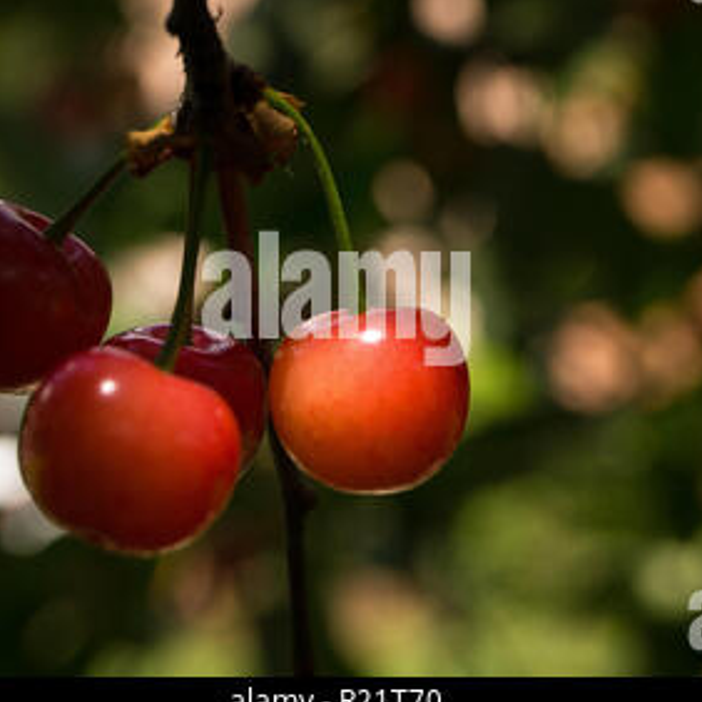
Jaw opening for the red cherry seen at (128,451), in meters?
Roughly 0.022 m.
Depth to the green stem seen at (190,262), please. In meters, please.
Estimated at 0.193 m.
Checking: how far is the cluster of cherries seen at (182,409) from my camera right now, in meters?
It's roughly 0.194 m from the lens.
